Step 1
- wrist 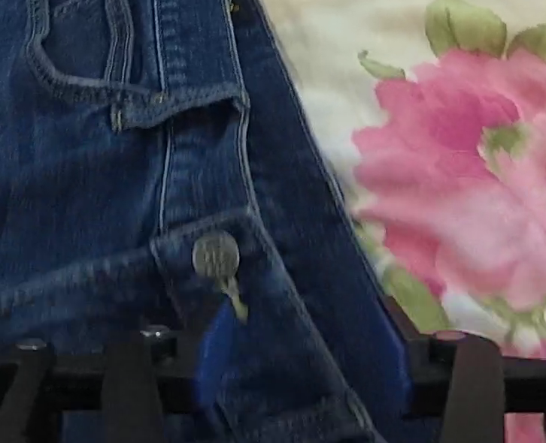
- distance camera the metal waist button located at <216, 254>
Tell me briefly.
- Around 19.6 cm.
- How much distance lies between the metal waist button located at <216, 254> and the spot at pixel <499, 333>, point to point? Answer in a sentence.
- I'd say 10.3 cm.
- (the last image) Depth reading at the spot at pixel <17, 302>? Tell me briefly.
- Depth: 18.7 cm.
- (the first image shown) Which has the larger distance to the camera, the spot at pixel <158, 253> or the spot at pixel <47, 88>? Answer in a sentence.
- I'd go with the spot at pixel <47, 88>.
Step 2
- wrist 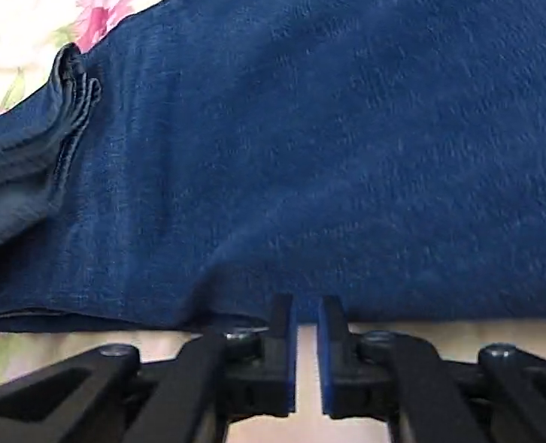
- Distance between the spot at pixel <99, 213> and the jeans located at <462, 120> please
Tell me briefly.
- Around 18.3 cm, point to point.
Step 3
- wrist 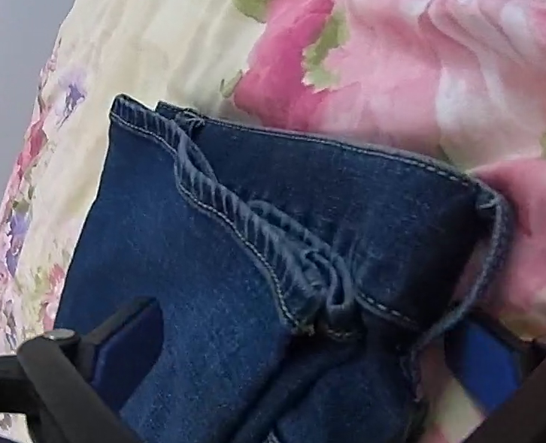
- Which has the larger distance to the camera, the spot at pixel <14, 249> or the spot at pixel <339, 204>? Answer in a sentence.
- The spot at pixel <14, 249> is more distant.
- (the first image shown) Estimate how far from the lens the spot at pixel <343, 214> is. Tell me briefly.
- Maybe 21.8 cm.
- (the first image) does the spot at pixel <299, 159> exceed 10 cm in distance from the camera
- yes
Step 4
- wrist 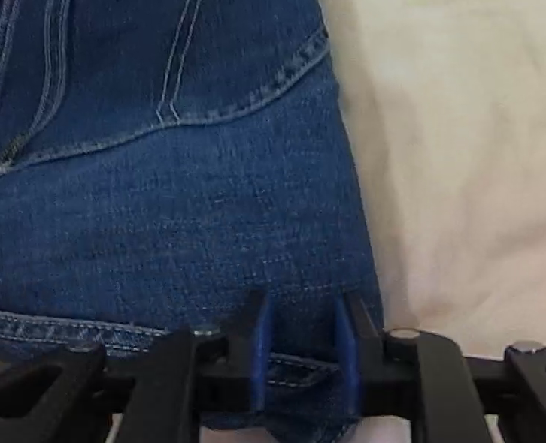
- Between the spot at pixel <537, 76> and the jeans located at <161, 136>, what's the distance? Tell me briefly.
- roughly 15.3 cm
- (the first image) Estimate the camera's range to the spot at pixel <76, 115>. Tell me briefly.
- Roughly 22.3 cm from the viewpoint.
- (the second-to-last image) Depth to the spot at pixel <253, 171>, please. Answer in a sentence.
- It's about 17.3 cm away.
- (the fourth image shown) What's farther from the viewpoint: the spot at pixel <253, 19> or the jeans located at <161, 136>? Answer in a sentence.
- The farther one is the spot at pixel <253, 19>.
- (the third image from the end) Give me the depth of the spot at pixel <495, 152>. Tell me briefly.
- Around 15.6 cm.
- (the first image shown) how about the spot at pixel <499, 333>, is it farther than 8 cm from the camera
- yes
